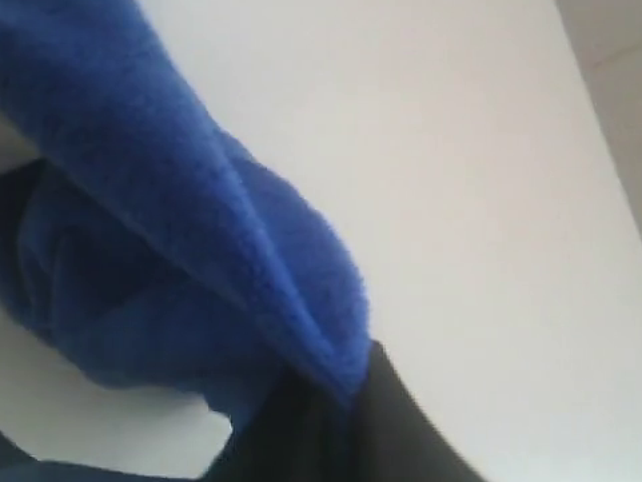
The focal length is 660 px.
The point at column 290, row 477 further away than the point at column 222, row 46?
no
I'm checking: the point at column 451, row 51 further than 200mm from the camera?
yes
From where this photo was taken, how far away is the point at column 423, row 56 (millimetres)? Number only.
424
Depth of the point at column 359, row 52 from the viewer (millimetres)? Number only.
394
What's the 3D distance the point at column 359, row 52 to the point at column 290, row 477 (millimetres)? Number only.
350
